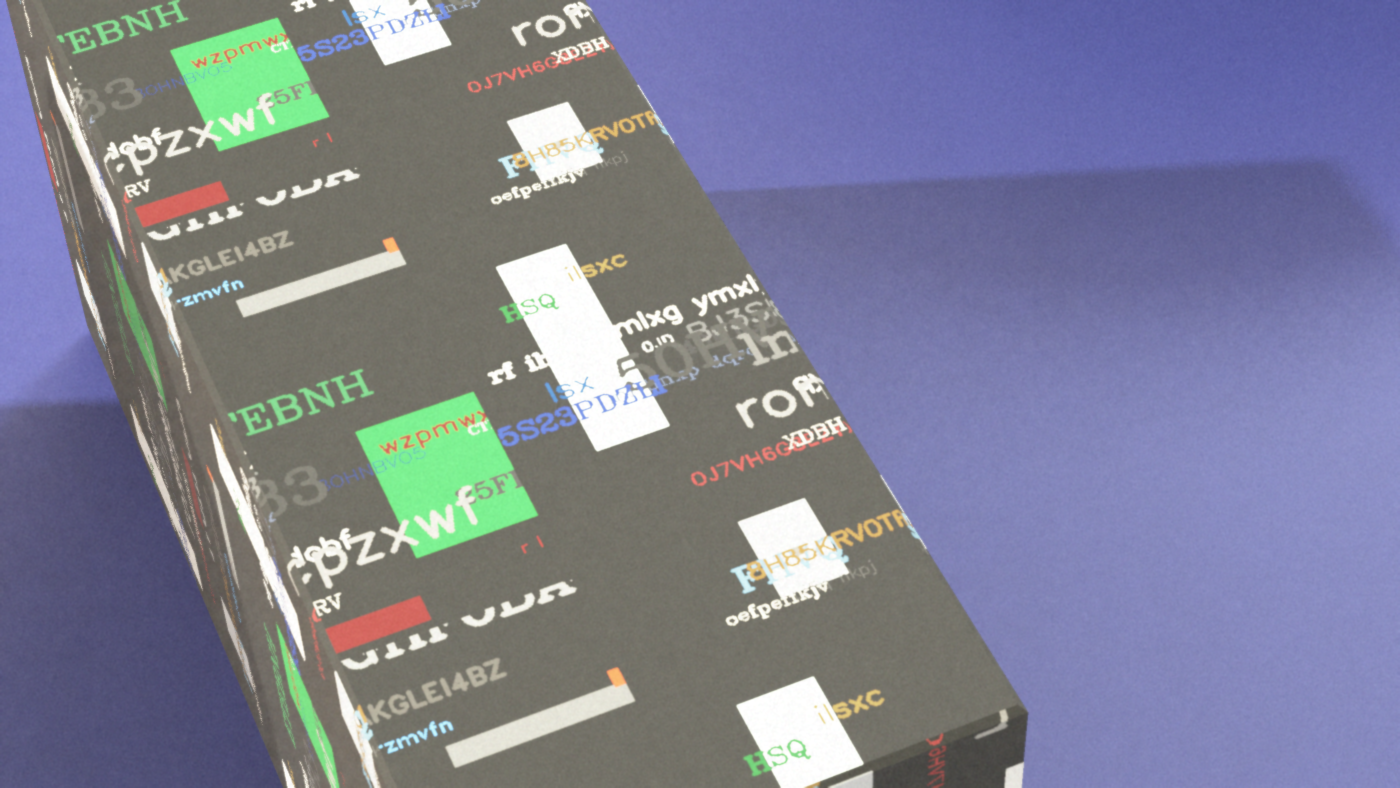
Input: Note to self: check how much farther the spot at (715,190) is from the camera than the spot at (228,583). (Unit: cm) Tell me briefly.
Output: Just about 9.2 centimeters.
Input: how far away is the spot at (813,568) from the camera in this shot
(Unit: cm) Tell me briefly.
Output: Depth: 32.9 centimeters.
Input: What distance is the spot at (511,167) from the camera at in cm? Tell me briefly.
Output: Around 36.8 centimeters.
